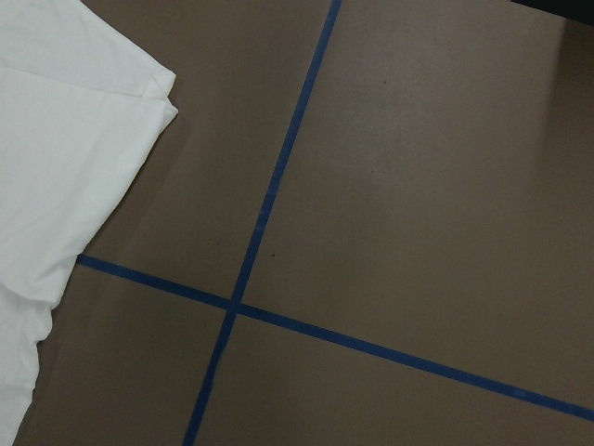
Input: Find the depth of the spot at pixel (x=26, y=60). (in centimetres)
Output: About 43.9 centimetres.
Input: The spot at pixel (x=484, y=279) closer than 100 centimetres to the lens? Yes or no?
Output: yes
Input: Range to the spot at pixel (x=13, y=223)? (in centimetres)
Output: 40.6 centimetres.
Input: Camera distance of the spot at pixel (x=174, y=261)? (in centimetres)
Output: Somewhere near 41.0 centimetres.
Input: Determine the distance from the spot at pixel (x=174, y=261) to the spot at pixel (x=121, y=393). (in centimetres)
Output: Best guess: 12.6 centimetres.
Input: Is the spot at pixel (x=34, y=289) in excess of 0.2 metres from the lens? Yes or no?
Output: yes
